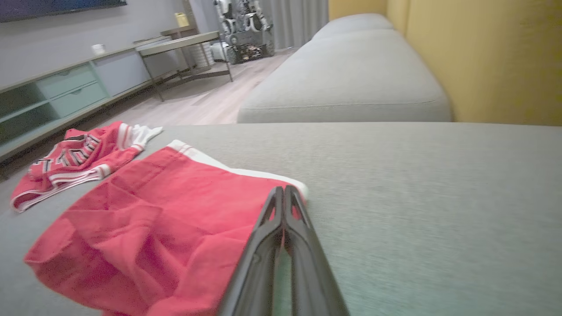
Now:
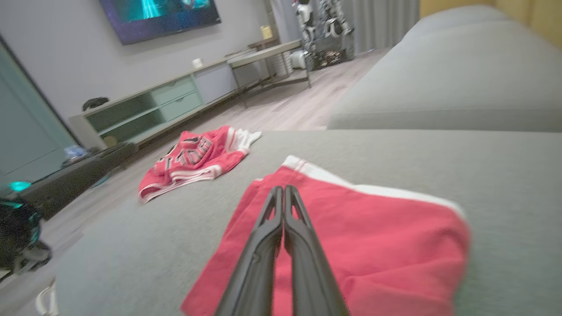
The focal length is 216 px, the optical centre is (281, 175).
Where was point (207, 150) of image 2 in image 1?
[94, 148]
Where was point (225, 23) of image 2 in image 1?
[132, 6]
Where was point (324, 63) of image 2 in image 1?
[245, 57]
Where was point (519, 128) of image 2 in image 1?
[380, 119]
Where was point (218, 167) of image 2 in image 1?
[106, 166]
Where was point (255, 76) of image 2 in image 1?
[171, 66]
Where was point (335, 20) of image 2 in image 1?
[254, 14]
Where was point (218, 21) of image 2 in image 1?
[123, 2]
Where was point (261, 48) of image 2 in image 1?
[177, 37]
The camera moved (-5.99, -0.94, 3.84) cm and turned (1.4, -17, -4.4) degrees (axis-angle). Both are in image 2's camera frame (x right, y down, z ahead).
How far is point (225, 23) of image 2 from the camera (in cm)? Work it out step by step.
Match in image 1: (132, 6)
Lens distortion: too large to triangulate
Estimated depth ≈ 274.1 cm
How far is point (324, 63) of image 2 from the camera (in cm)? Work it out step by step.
Match in image 1: (245, 57)
Lens distortion: small
Without the rotation = (245, 57) rotated by (-1.4, 17, 4.4) degrees = (318, 64)
Parallax in x = 318 - 324 = -6 px, too small to triangulate
Estimated depth ≈ 302.8 cm
